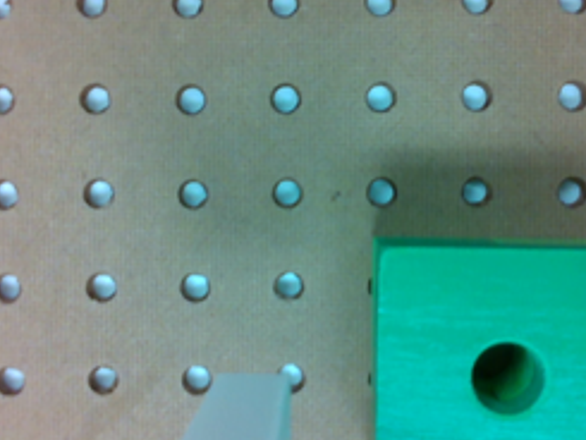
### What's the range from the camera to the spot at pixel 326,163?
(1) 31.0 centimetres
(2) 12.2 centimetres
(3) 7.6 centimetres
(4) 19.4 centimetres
(4) 19.4 centimetres

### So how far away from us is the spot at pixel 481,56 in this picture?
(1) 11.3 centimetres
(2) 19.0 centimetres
(2) 19.0 centimetres

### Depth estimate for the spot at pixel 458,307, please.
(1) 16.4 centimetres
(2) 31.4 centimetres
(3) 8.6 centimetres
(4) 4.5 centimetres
(1) 16.4 centimetres

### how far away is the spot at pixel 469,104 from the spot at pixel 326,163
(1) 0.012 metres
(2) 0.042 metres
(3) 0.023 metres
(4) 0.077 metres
(2) 0.042 metres

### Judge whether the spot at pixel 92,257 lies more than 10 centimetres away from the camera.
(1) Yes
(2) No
(1) Yes

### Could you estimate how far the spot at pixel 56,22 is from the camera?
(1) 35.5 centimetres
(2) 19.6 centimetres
(2) 19.6 centimetres

